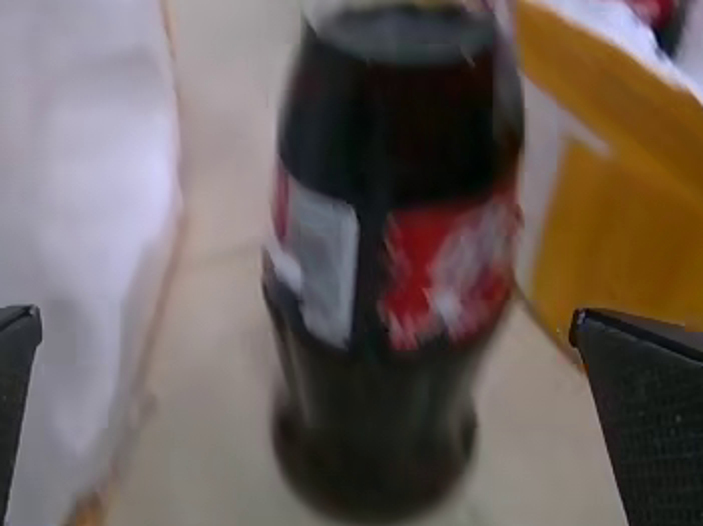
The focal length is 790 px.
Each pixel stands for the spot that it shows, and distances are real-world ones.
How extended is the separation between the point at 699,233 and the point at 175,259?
182 mm

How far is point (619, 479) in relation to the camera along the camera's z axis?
9.8cm

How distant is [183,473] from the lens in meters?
0.231

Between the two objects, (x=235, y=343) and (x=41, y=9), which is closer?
(x=41, y=9)

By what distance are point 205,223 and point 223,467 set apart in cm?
11.6

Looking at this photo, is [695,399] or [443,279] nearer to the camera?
[695,399]

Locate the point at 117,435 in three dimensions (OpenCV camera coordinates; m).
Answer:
(-0.072, 0.053, 0.235)

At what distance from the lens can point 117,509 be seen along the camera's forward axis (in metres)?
0.221

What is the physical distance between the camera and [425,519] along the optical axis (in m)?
0.224

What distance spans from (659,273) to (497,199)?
0.079 meters

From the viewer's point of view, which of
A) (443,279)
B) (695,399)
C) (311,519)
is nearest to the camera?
(695,399)

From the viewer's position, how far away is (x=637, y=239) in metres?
0.216

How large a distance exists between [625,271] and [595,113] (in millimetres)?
44

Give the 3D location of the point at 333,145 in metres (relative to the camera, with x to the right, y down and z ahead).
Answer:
(-0.004, -0.021, 0.145)

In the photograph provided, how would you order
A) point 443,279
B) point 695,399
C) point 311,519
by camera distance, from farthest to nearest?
1. point 311,519
2. point 443,279
3. point 695,399

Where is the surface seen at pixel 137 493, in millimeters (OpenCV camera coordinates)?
(-63, 68, 225)

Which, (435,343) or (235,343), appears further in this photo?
(235,343)

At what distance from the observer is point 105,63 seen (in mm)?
234

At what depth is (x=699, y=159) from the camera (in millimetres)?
188

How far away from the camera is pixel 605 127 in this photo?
0.692 feet

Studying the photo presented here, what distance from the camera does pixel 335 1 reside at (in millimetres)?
150

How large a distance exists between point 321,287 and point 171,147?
0.493ft
